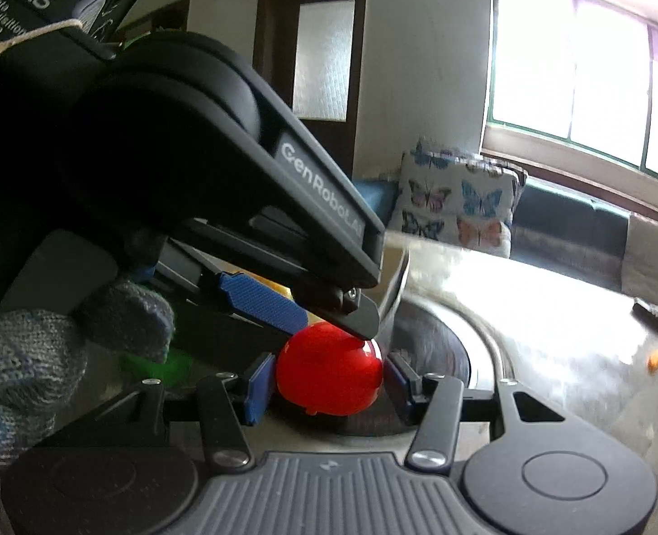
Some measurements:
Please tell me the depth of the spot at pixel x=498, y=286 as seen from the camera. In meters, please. approx. 0.467 m
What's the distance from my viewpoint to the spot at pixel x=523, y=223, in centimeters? approx. 161.4 cm
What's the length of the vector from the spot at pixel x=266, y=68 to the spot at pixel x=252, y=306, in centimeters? approx. 261.7 cm
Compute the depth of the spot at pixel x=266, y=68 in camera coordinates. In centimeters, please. approx. 221.0 cm
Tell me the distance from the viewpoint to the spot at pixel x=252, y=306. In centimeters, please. approx. 15.4 cm
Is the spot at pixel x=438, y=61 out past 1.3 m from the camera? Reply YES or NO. YES
